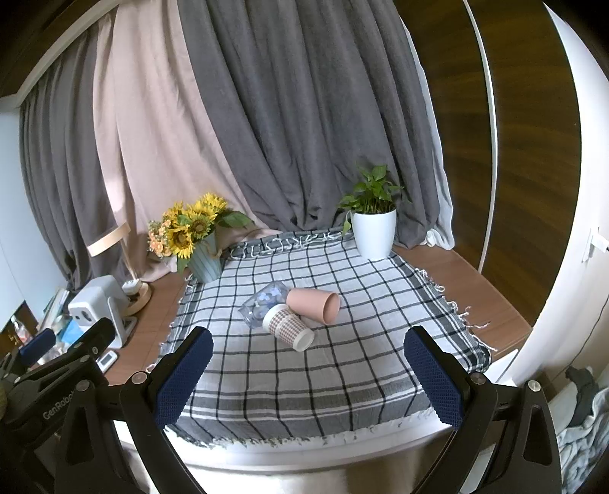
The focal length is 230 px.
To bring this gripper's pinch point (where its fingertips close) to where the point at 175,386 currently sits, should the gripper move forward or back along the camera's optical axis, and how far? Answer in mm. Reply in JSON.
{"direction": "back", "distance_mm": 58}

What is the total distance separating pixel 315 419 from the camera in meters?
0.331

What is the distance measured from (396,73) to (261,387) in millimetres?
843

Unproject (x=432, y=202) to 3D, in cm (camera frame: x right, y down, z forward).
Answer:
(39.0, -18.1, 64.1)

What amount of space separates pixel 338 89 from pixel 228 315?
0.730 meters

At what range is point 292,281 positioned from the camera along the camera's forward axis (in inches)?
26.47

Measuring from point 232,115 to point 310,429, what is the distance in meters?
0.822

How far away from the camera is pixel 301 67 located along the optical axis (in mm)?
504

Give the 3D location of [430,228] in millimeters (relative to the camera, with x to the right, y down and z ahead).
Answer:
(406, -108, 694)

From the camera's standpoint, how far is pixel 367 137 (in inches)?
24.50

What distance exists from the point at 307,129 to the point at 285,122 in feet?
0.282

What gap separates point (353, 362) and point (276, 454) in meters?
0.328

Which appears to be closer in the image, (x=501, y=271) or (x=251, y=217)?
(x=501, y=271)

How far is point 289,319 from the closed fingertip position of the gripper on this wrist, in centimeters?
33.8

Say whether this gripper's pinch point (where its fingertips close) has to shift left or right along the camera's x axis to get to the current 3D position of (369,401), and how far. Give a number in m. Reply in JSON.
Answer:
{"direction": "right", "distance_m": 0.102}

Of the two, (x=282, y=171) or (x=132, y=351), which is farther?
(x=282, y=171)

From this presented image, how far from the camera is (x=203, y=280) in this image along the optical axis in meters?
0.734

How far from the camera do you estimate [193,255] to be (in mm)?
663

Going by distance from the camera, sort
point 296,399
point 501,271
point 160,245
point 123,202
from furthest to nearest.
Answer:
point 123,202
point 160,245
point 501,271
point 296,399

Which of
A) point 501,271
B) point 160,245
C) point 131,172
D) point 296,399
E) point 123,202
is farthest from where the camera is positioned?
point 123,202

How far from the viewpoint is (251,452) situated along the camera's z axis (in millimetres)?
421

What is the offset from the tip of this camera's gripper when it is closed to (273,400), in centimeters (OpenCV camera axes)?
(-6.2, 21.0, 22.8)

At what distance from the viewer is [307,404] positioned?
1.129 feet

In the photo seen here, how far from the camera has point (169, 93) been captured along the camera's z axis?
1.639 ft

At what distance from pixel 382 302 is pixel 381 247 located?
205 mm

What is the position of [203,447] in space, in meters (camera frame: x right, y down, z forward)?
(-0.251, 0.451, 0.386)
